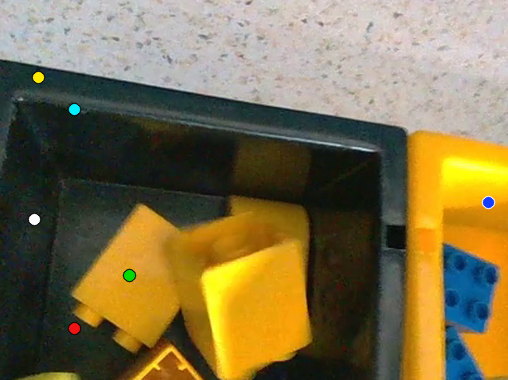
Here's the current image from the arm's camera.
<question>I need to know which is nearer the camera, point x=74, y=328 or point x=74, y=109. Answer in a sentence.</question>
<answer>Point x=74, y=109 is closer.</answer>
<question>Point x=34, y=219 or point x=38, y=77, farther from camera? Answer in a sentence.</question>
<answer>I'd go with point x=34, y=219.</answer>
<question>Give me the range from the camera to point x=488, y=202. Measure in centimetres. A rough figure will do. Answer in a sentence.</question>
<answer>I'd estimate 19cm.</answer>
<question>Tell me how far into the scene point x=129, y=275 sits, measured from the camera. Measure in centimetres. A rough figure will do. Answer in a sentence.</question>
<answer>The camera is 16cm from point x=129, y=275.</answer>
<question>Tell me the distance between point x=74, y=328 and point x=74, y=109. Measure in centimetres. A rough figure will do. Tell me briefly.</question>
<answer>Looks like 9cm.</answer>
